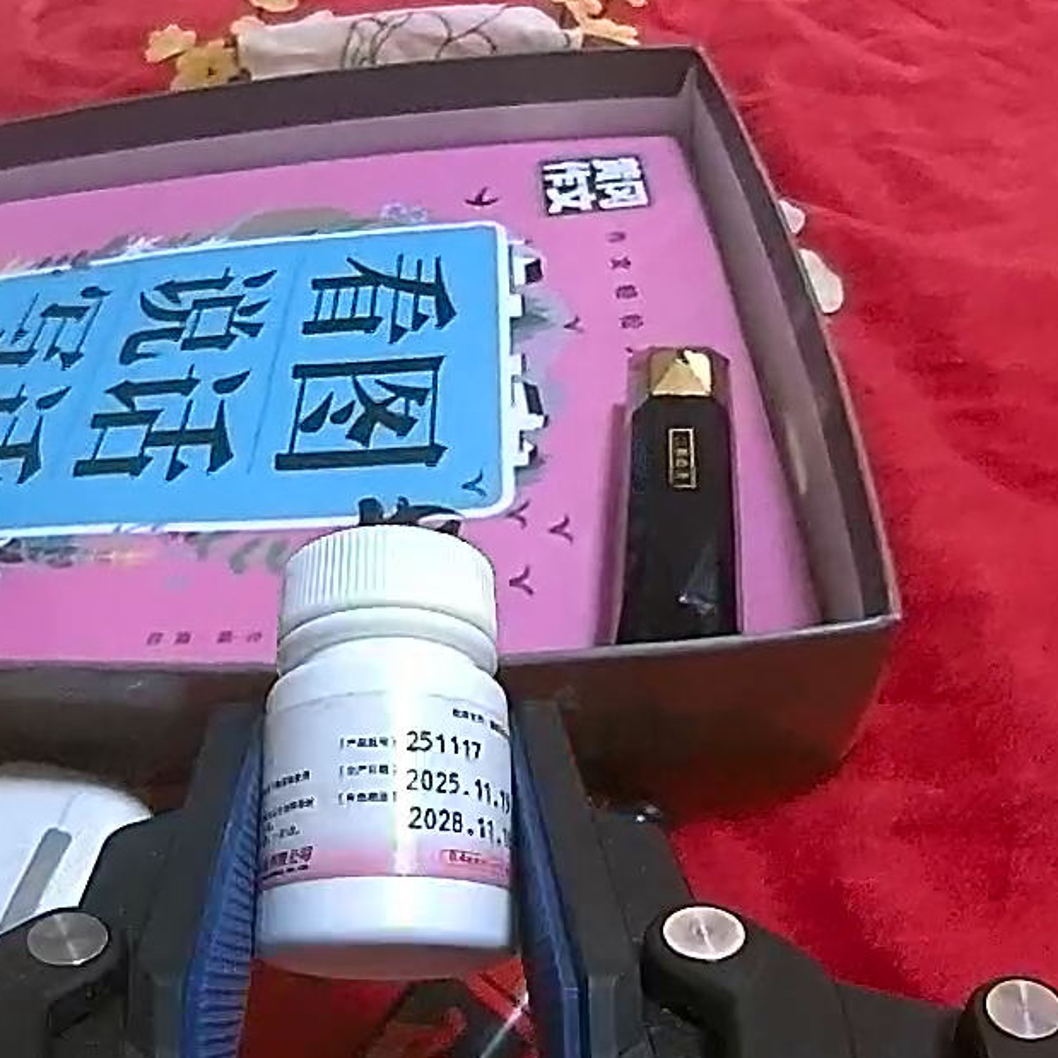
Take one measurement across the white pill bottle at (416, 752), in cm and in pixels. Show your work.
Real size ≈ 2.5 cm
Opposite edges: (265, 752), (510, 752)
Size in the image = 510 - 265 = 245 px
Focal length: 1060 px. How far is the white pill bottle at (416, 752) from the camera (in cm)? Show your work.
Depth = focal length · real size / size in the image = 1060 · 2.5 / 245 = 10.8 cm
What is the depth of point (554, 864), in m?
0.089
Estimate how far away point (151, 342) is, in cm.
27.9
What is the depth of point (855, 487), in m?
0.174
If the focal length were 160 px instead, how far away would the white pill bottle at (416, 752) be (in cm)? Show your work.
Depth = focal length · real size / size in the image = 160 · 2.5 / 245 = 1.6 cm
